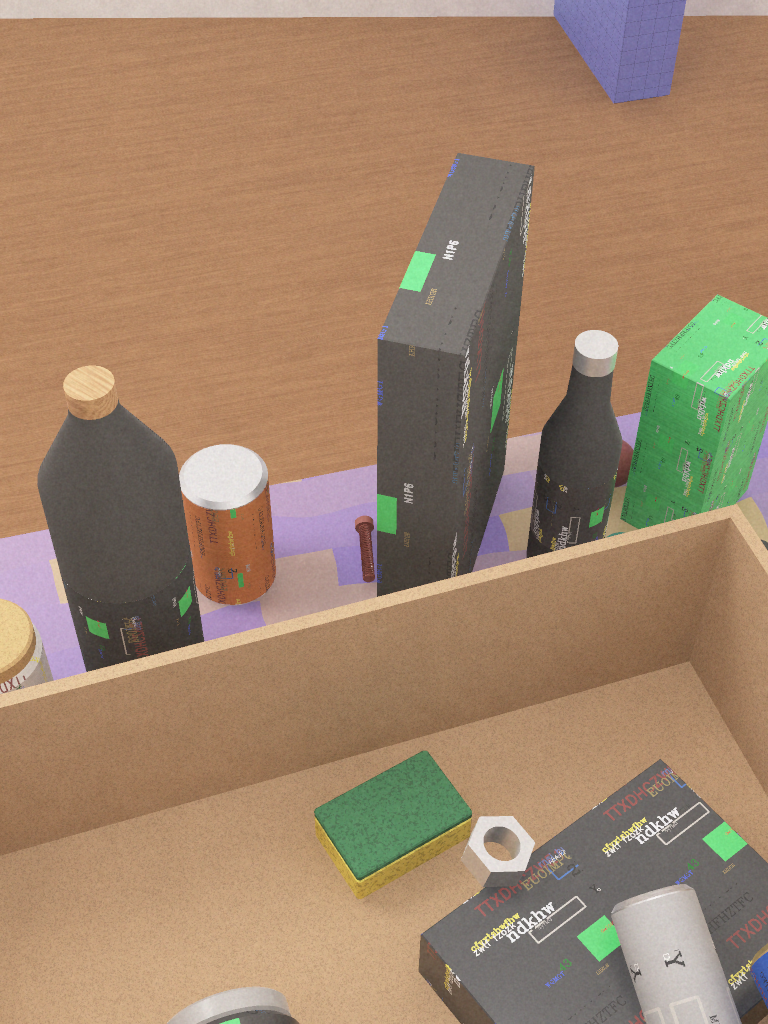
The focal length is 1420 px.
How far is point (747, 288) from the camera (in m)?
2.508
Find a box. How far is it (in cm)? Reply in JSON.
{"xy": [700, 417], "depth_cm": 105.1}
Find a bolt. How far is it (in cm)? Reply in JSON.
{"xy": [366, 549], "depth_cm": 114.4}
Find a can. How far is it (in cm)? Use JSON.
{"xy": [229, 523], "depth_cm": 104.3}
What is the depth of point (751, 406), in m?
1.079
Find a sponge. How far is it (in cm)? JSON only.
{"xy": [392, 823], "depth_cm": 95.4}
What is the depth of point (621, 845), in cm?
91.9
